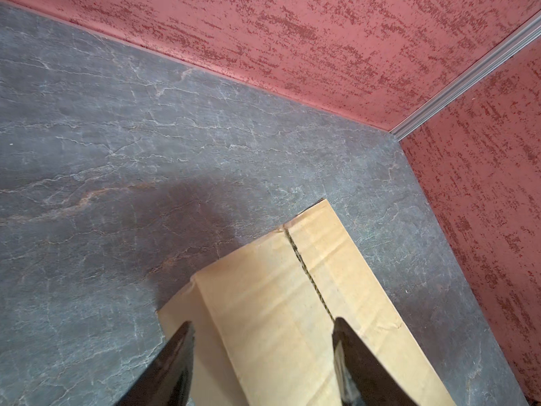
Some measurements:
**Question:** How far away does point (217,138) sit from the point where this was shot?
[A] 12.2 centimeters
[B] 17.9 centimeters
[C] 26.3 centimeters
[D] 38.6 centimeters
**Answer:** D

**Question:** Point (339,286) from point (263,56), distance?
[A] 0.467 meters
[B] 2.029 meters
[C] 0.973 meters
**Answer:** A

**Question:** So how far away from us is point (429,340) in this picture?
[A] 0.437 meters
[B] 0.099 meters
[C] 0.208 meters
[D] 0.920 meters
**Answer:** A

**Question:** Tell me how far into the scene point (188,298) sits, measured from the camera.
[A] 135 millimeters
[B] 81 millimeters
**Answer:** A

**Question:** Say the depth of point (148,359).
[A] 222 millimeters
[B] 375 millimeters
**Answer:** A

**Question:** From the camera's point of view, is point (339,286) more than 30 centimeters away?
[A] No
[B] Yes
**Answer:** A

